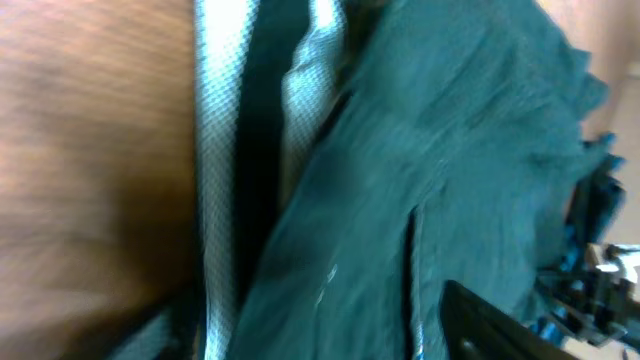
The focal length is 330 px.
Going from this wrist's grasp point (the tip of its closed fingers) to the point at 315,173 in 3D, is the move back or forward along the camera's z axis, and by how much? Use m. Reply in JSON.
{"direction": "forward", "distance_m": 0.019}

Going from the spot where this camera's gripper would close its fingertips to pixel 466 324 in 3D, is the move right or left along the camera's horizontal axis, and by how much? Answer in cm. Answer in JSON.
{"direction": "right", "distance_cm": 3.7}

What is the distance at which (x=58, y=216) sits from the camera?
7.0 centimetres

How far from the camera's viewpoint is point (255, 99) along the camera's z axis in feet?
0.305

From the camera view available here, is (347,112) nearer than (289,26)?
No

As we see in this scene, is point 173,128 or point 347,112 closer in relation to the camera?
point 173,128

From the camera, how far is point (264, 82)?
0.308ft

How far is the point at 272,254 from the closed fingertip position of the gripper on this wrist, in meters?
0.021

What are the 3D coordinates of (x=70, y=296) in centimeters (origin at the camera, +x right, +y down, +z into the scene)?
(-5.9, 2.7, 7.5)

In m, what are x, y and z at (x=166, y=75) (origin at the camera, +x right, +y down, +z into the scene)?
(-0.038, -0.026, 0.079)

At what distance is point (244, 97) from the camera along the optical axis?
0.091 meters

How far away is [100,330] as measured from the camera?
8.2 cm

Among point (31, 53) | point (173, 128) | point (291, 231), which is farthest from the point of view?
point (291, 231)

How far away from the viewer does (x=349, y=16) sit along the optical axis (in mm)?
114

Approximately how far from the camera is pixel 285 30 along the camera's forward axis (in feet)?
0.311

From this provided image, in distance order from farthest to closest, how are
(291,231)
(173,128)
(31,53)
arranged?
(291,231), (173,128), (31,53)

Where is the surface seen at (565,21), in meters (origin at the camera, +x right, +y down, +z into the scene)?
(0.235, -0.153, 0.308)

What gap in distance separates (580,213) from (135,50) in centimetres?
73.1

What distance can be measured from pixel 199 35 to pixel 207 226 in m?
0.051

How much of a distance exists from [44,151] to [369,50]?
101mm

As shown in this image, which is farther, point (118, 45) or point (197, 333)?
point (197, 333)

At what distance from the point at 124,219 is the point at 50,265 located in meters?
0.017

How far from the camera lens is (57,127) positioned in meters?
0.066

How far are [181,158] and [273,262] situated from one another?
4.5 centimetres

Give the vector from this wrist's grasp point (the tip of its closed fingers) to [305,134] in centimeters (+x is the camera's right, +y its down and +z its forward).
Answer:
(-0.4, -4.9, 1.3)

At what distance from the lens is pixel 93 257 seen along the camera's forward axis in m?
0.077

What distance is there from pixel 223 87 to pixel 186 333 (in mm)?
68
